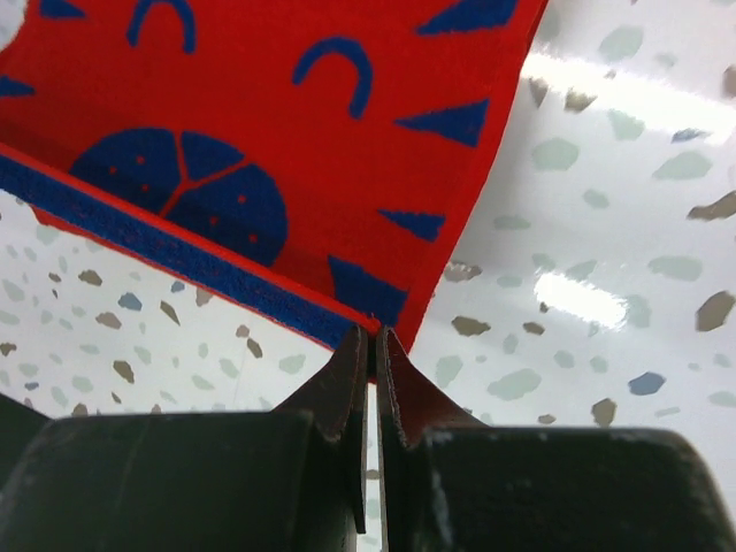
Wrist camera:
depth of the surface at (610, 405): 23 cm
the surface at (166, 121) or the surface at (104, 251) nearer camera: the surface at (166, 121)
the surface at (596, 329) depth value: 22 cm
